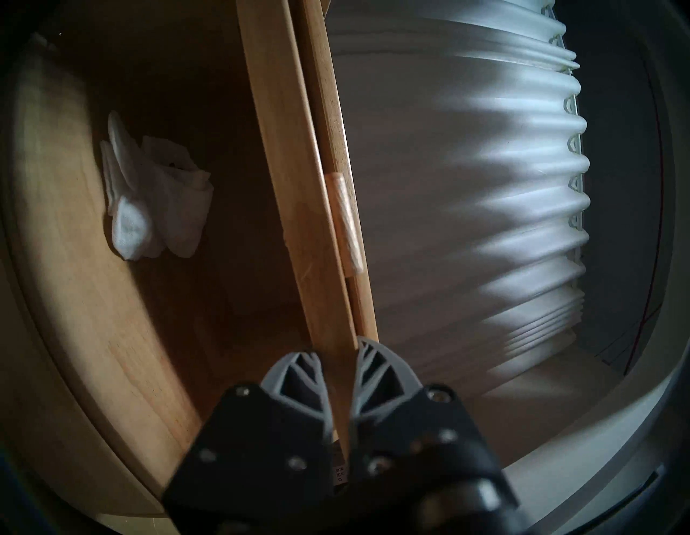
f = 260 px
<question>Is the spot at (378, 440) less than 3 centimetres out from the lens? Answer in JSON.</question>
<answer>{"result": false}</answer>
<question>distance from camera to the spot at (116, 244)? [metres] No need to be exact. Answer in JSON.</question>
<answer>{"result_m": 0.18}</answer>
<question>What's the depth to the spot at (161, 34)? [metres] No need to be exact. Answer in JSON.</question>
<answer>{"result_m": 0.17}</answer>
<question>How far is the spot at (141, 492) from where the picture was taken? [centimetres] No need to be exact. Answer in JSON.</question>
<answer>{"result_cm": 15}</answer>
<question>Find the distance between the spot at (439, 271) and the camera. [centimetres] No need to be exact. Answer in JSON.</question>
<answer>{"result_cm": 123}</answer>
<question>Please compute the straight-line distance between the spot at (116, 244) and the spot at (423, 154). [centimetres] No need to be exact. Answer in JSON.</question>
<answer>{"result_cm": 112}</answer>
